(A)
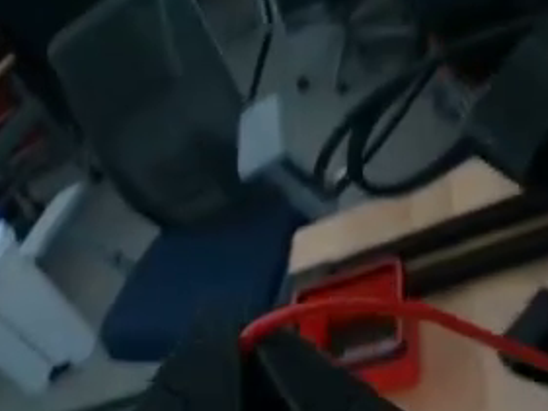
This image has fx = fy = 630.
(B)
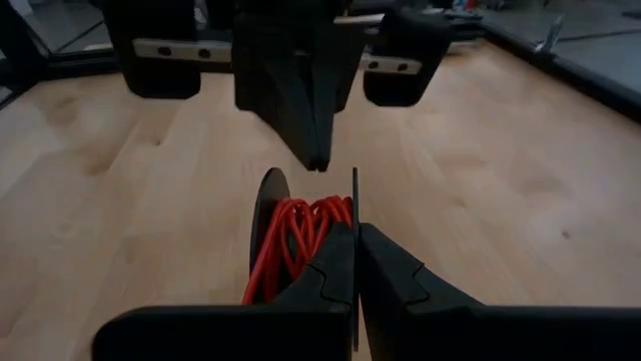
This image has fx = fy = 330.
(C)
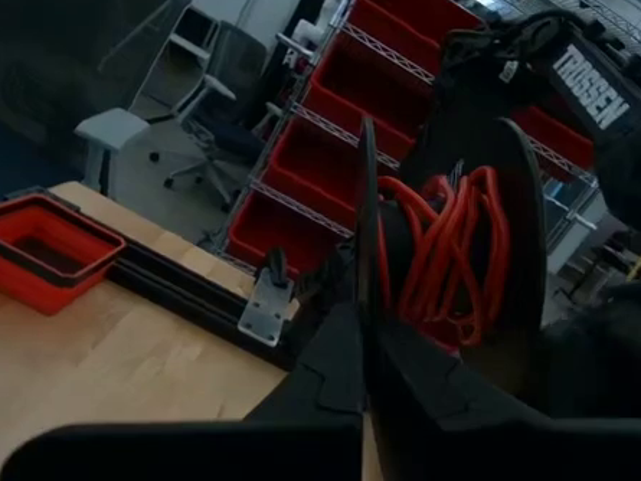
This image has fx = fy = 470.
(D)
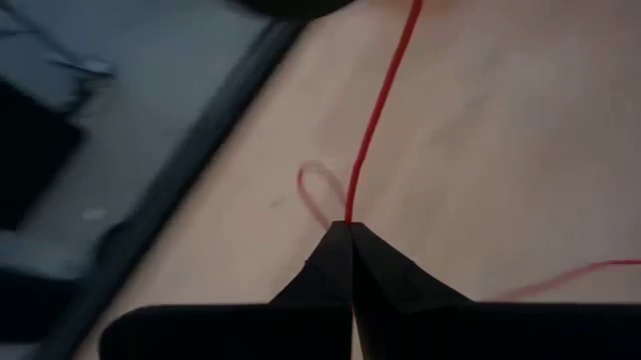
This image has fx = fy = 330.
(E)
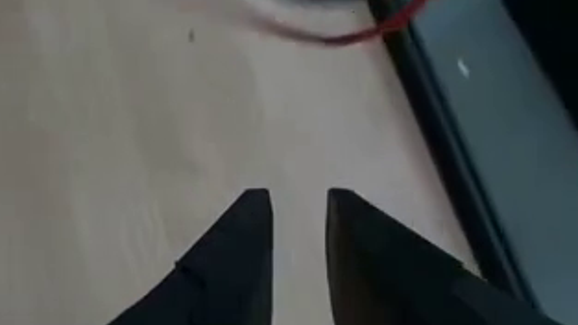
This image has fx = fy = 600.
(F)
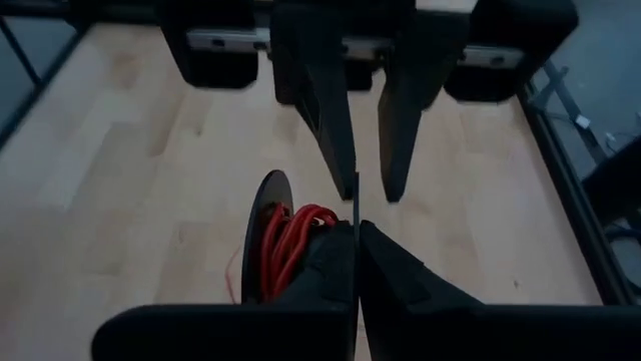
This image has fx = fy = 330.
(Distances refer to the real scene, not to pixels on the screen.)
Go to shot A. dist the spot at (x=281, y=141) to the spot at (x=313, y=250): 0.41 meters
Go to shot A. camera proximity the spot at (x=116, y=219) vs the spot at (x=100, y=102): The spot at (x=100, y=102)
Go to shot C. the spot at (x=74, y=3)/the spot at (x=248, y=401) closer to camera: The spot at (x=248, y=401)
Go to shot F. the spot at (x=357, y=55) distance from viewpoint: 0.16 meters
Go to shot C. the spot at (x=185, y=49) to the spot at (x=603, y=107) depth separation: 4.03 meters
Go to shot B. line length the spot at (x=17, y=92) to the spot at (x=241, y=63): 0.51 meters
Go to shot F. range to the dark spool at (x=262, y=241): 0.10 meters
